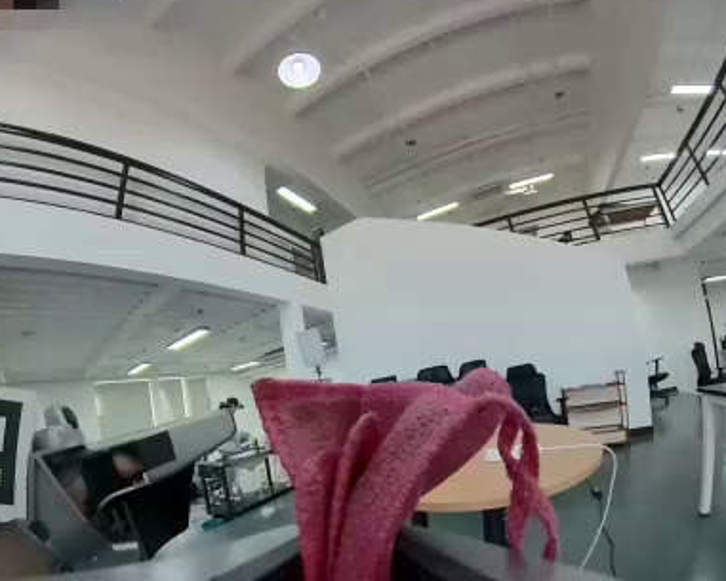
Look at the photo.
[INFO] the point at (462, 126) depth (from camera): 8.03 m.
[INFO] direct distance the point at (418, 151)–the point at (471, 124): 1.69 m.
[INFO] spatial distance the point at (454, 134) to the point at (351, 141): 2.89 m.
[INFO] distance camera to the point at (471, 124): 7.93 m.
[INFO] the point at (351, 141) depth: 8.41 m.
[INFO] the point at (378, 117) camera depth: 7.94 m.
[INFO] sensor-to-point at (454, 134) distance: 8.28 m.
